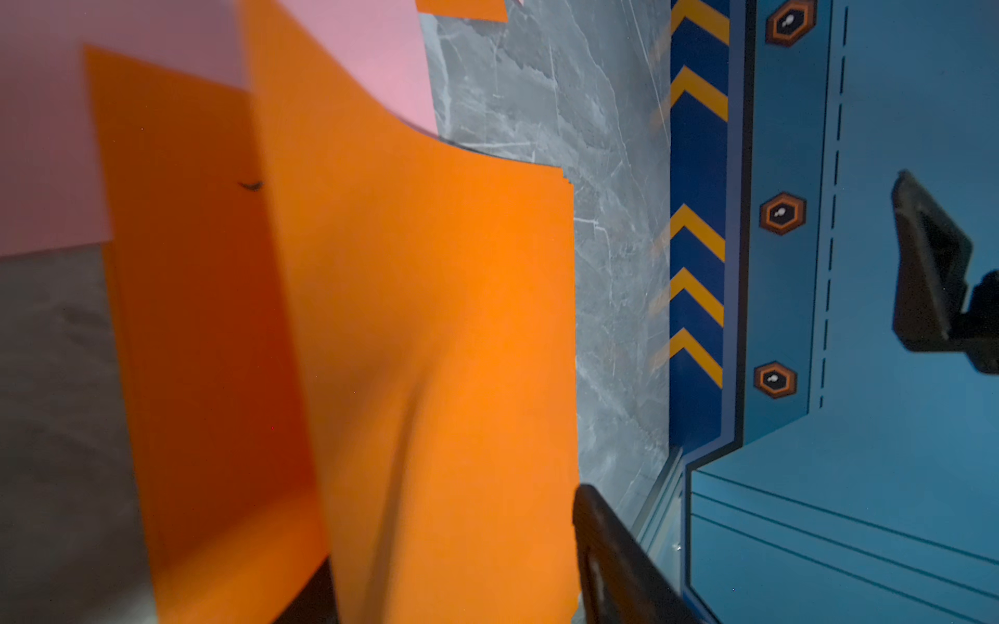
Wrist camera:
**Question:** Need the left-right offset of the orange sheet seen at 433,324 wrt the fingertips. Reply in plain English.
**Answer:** For the fingers to line up with the orange sheet seen at 433,324, the hand should shift 0.9 inches left.

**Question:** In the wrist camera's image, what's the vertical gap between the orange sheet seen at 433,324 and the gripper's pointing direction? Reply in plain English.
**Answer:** The TCP, moving up or down in the tool frame to center on the orange sheet seen at 433,324, needs to go 0.6 inches up.

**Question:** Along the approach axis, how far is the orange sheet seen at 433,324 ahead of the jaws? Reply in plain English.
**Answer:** The orange sheet seen at 433,324 lies ahead of the gripper tips, along the gripper axis, by 2.6 inches.

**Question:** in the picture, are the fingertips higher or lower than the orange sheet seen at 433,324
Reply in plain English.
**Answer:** The fingertips are lower in the picture.

